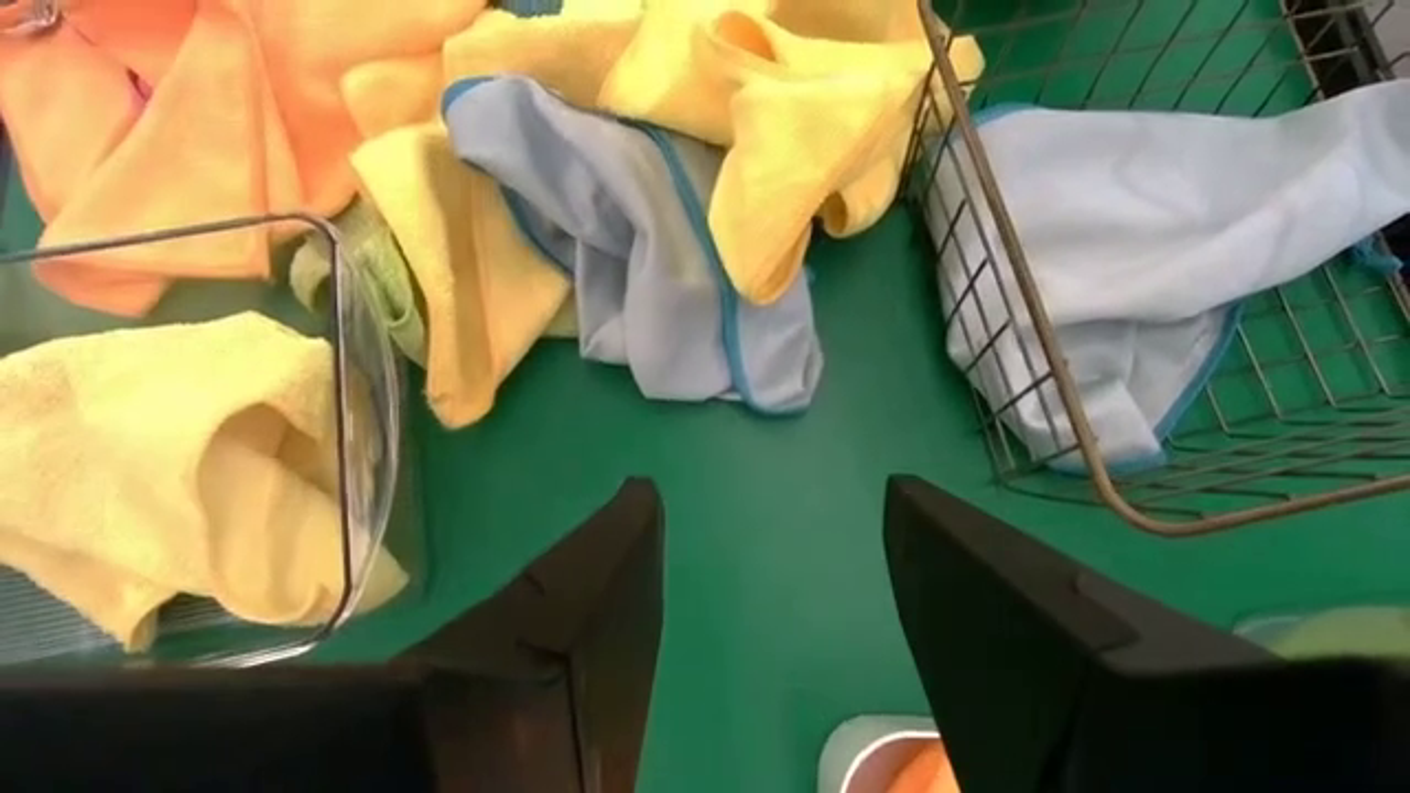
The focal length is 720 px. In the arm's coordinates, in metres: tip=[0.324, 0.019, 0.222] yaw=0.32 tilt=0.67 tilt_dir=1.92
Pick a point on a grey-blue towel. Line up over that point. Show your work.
Grey-blue towel: at (1190, 245)
Where the gripper would land: (738, 594)
Gap right in the picture ≈ 0.203 m
Gap up in the picture ≈ 0.148 m
Picture right, in the arm's axes = (cos(yaw), sin(yaw)) = (cos(0.32), sin(0.32)) = (0.949, 0.315)
Picture up, in the arm's axes = (-sin(yaw), cos(yaw)) = (-0.315, 0.949)
Move = gap right × picture right + gap up × picture up = 0.203 × (0.949, 0.315) + 0.148 × (-0.315, 0.949) = (0.146, 0.204) m
Goal = tip + move = (0.324, 0.019) + (0.146, 0.204) = (0.470, 0.223) m
Length of the move = √(0.146² + 0.204²) = 0.251 m
Already lined up (within 0.02 m)? 0.251 ≥ 0.02, so no
